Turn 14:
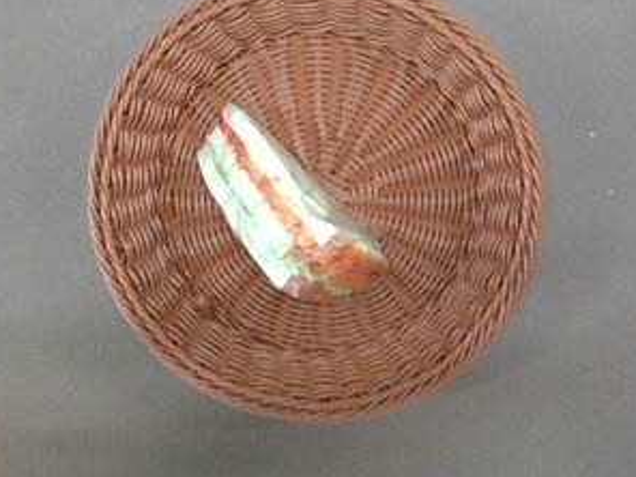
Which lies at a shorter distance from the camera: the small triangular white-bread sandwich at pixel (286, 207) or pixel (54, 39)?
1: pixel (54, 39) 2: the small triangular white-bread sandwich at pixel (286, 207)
2: the small triangular white-bread sandwich at pixel (286, 207)

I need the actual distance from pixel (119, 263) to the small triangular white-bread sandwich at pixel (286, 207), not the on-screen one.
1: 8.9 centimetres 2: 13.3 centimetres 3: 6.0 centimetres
2: 13.3 centimetres

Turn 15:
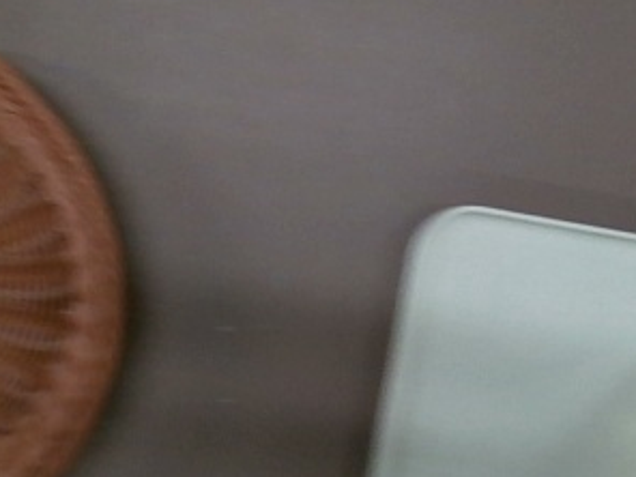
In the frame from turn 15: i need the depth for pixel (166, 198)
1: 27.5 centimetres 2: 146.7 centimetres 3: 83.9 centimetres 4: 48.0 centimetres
4: 48.0 centimetres

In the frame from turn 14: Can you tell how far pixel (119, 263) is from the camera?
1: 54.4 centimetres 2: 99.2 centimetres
1: 54.4 centimetres

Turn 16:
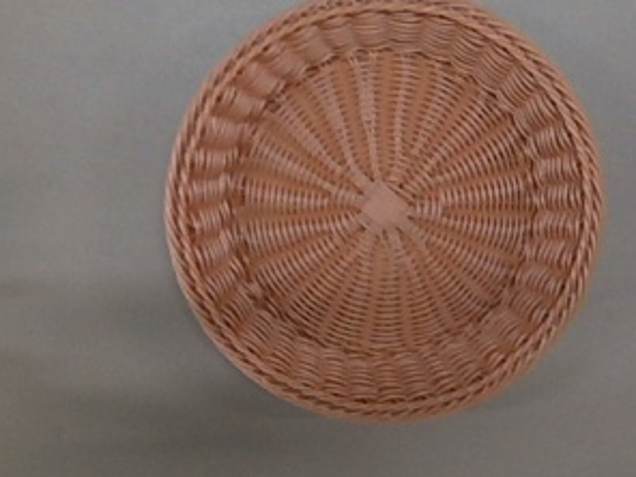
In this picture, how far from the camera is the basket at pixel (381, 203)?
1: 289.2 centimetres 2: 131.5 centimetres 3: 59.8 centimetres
3: 59.8 centimetres

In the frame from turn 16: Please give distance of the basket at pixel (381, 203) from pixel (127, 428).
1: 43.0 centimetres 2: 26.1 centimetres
2: 26.1 centimetres

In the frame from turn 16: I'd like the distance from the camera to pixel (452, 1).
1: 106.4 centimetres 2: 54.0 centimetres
2: 54.0 centimetres

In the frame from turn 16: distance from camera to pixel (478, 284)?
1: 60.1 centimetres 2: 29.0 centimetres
1: 60.1 centimetres

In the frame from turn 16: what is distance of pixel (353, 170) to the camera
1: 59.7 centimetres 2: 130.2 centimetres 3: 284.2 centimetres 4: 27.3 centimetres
1: 59.7 centimetres

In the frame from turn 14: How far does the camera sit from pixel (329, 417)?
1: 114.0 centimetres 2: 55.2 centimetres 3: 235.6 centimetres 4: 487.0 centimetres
2: 55.2 centimetres

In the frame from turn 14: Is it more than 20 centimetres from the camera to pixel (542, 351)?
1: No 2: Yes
2: Yes

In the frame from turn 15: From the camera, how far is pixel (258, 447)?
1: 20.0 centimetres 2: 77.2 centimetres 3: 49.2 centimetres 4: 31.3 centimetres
3: 49.2 centimetres

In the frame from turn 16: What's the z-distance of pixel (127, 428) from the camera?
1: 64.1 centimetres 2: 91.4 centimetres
1: 64.1 centimetres

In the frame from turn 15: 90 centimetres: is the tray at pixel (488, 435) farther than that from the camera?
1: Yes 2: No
2: No

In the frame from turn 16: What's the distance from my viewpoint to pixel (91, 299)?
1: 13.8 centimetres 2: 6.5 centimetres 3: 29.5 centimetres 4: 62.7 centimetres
4: 62.7 centimetres

